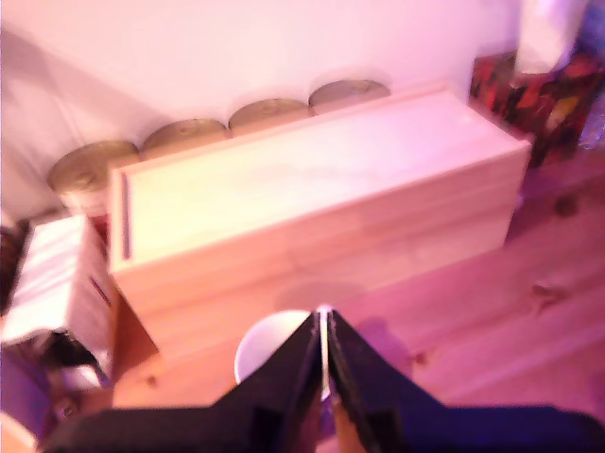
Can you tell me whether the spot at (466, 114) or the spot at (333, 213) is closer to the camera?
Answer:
The spot at (333, 213).
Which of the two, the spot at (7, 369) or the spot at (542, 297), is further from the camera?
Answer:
The spot at (542, 297).
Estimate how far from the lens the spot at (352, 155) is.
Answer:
40.8 centimetres.
